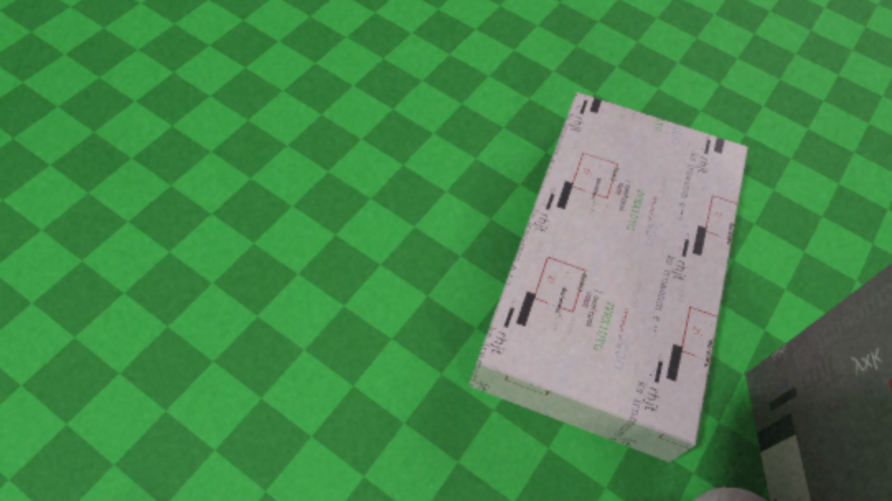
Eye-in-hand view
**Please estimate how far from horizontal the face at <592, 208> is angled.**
0 deg

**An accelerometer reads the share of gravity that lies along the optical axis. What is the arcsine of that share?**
58 deg

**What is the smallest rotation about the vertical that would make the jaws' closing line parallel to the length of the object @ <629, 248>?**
70 deg

